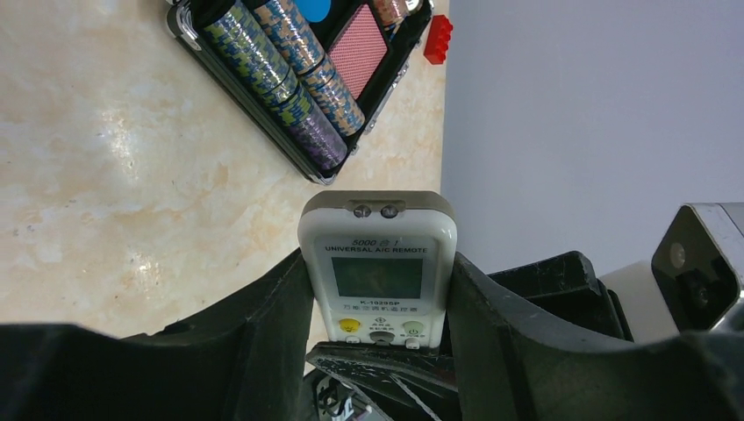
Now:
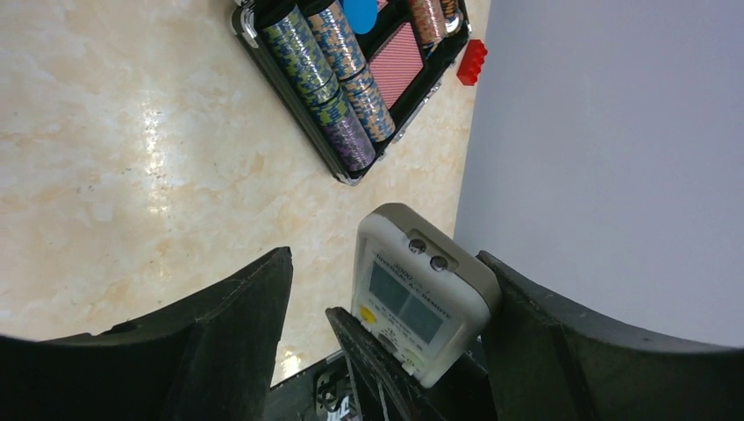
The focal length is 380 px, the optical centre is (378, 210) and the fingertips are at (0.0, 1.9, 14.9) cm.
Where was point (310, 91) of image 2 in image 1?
[267, 91]
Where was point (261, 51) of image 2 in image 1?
[206, 53]
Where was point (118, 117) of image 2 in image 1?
[50, 144]
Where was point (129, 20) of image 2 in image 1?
[43, 33]
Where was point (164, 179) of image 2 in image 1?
[116, 206]
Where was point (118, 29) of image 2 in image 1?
[32, 44]
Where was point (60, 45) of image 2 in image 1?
out of view
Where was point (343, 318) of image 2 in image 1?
[328, 350]
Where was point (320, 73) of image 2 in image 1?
[276, 70]
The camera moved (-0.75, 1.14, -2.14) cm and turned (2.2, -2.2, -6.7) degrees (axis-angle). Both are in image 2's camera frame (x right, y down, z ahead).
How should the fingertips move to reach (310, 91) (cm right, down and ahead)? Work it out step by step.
Match in image 1: (267, 91)
Lens distortion: small
Corrected for the turn = (267, 91) rotated by (-2.2, 2.2, 6.7) degrees = (297, 97)
Shift in x = 297 - 310 = -13 px
Pixels from centre = 297 - 378 = -81 px
Depth = (focal length × move right - pixels from centre × move ahead) / shift = (380 × (-0.75) - (-81) × (-2.14)) / (-13) = (-285 - 173.34) / (-13) = -458.34 / (-13) = 35.3 cm
Right of the camera = (x - centre x) × depth / focal length = (310 - 378) × 35.3 / 380 = -6.3 cm
Down from the camera = (y - centre y) × depth / focal length = (91 - 210) × 35.3 / 380 = -11.1 cm
From the fingertips = (right, down, depth) - fingertips = (-6.3, -11.1, 35.3) - (0.0, 1.9, 14.9) = (-6.3, -13.0, 20.4) cm
Would closing now pinch that exact spot? no
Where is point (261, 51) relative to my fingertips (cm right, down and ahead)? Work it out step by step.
Match in image 1: (206, 53)
Lens distortion: small, but the point shifts too little to triangulate reliably
Estimated depth ≈ 31.0 cm
Right of the camera = (x - centre x) × depth / focal length = (261 - 378) × 31.0 / 380 = -9.5 cm
Down from the camera = (y - centre y) × depth / focal length = (51 - 210) × 31.0 / 380 = -13.0 cm
From the fingertips = (right, down, depth) - fingertips = (-9.5, -13.0, 31.0) - (0.0, 1.9, 14.9) = (-9.5, -14.9, 16.1) cm
Would closing now pinch that exact spot? no
